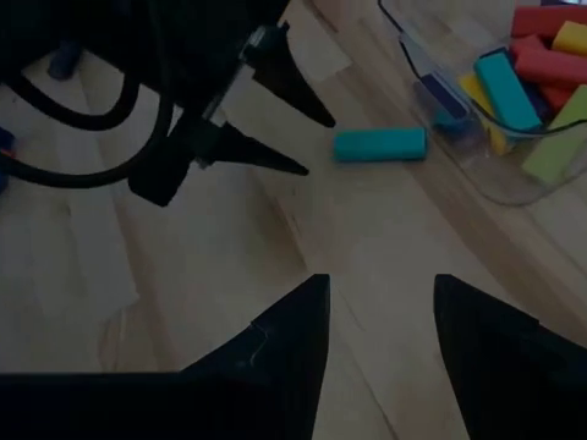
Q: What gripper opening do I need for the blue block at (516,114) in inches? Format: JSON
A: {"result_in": 1.0}
